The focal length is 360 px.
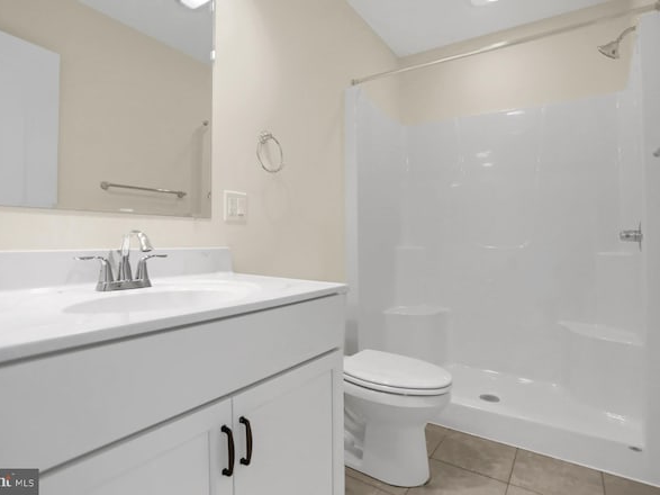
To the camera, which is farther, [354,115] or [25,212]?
[354,115]

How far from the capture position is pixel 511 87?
2.45 metres

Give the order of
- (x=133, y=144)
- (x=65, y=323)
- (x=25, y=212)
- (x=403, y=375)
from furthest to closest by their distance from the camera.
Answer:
1. (x=403, y=375)
2. (x=133, y=144)
3. (x=25, y=212)
4. (x=65, y=323)

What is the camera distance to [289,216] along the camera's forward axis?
166 cm

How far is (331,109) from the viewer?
1981 mm

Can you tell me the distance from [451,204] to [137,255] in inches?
82.0

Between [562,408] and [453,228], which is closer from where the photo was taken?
[562,408]

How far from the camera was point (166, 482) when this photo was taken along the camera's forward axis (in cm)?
59

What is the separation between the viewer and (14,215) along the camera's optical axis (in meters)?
0.85

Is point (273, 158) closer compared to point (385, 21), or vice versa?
point (273, 158)

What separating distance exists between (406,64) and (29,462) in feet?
10.2

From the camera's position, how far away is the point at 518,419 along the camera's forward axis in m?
1.70

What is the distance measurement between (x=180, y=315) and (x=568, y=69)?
2.74 meters

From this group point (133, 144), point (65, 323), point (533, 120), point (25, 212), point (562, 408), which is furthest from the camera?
point (533, 120)

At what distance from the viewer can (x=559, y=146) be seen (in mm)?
2226

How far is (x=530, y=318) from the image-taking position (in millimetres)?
2260

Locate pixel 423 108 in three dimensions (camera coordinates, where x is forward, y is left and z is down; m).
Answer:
(2.75, -0.71, -1.05)

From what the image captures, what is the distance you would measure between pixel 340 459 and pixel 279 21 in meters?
1.73

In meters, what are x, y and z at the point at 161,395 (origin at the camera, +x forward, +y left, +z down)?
(0.57, 0.27, 0.24)

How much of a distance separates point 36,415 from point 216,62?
124 cm

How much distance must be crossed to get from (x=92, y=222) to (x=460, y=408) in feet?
5.90

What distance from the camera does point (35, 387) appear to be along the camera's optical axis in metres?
0.43

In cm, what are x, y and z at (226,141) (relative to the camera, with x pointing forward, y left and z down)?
(134, 39, -40)
